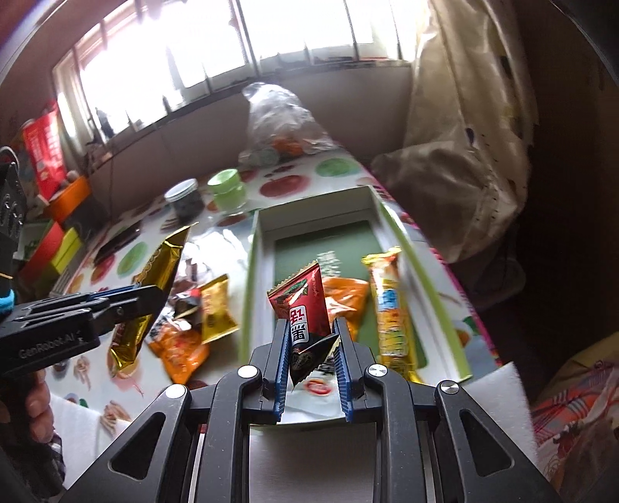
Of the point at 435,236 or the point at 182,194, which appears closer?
the point at 182,194

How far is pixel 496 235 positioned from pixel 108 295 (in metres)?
0.631

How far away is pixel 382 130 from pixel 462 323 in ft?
2.047

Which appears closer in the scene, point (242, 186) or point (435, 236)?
point (242, 186)

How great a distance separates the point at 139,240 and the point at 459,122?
0.824 meters

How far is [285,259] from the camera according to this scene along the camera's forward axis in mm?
267

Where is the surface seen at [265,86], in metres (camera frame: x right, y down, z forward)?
(-0.093, -0.377, 0.399)

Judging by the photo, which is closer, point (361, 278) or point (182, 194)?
point (361, 278)

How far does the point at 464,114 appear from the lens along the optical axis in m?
0.359

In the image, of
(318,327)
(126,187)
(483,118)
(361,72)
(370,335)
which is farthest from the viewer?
(126,187)

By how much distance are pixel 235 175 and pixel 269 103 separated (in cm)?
20.6

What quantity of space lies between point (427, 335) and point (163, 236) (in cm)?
45.2

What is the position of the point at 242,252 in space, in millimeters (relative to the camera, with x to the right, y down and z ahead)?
(-85, -14, 300)

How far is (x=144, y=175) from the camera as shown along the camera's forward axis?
58.0 centimetres

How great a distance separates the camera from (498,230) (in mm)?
406

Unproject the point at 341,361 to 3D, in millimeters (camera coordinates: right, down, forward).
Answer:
(13, 38, 86)

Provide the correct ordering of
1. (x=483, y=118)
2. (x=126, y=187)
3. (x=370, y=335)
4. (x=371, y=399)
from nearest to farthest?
(x=371, y=399) → (x=370, y=335) → (x=483, y=118) → (x=126, y=187)

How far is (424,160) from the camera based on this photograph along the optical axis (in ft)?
1.622

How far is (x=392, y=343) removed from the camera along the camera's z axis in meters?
0.149

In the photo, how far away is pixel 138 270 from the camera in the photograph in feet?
1.100

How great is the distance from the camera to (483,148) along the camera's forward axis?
367 millimetres

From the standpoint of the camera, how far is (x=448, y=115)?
0.472m

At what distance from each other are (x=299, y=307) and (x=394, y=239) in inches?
6.15
